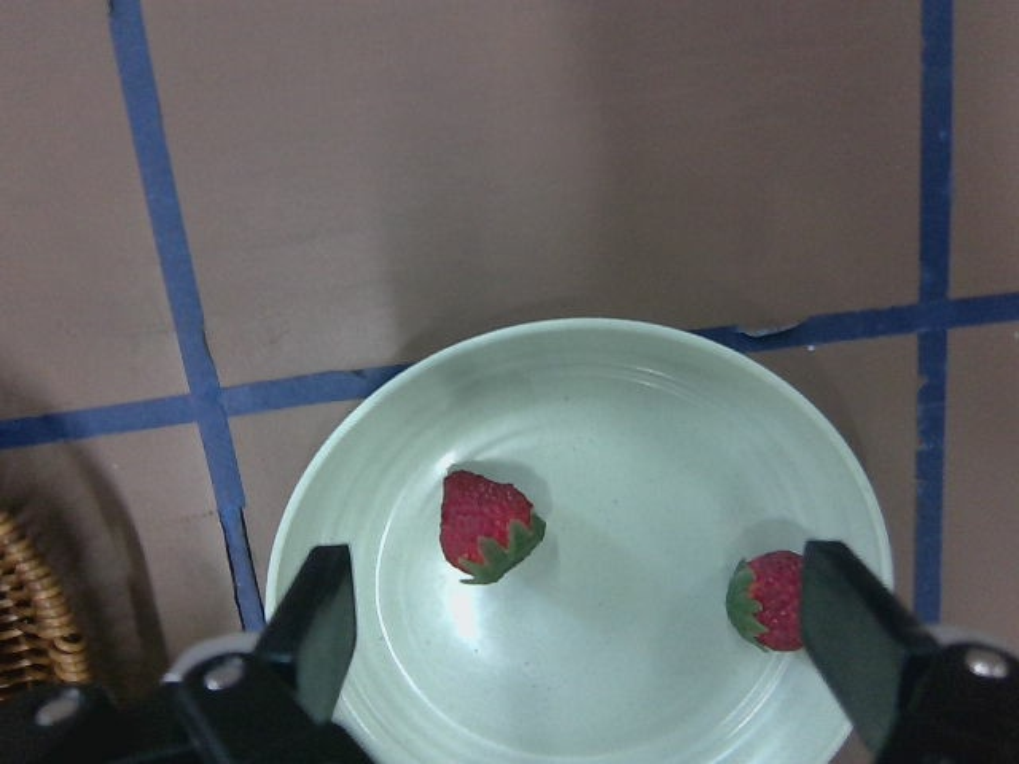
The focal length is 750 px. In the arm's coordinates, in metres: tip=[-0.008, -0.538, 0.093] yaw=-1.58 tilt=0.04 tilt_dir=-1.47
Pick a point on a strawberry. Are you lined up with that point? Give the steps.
Strawberry: at (489, 529)
Going straight down, the gripper lands at: (553, 447)
Gap right in the image ~ -0.021 m
Gap up in the image ~ -0.017 m
Image right, in the arm's axes = (cos(yaw), sin(yaw)) = (cos(-1.58), sin(-1.58)) = (-0.009, -1.000)
Image up, in the arm's axes = (-sin(yaw), cos(yaw)) = (1.000, -0.009)
Move = gap right * image right + gap up * image up = -0.021 * (-0.009, -1.000) + (-0.017) * (1.000, -0.009) = (-0.017, 0.021) m
Goal = tip + move = (-0.008, -0.538) + (-0.017, 0.021) = (-0.025, -0.517) m
Distance to move = sqrt((-0.017)**2 + 0.021**2) = 0.027 m
Lined up (within 0.02 m)? 0.027 >= 0.02, so no
